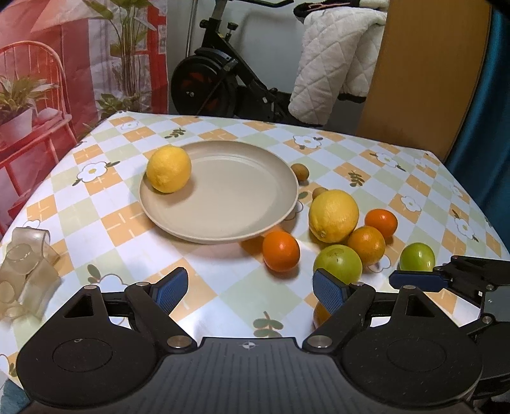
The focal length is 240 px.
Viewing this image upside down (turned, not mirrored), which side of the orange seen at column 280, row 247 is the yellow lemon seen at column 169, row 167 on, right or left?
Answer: right
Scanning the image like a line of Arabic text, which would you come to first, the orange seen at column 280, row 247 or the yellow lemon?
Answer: the orange
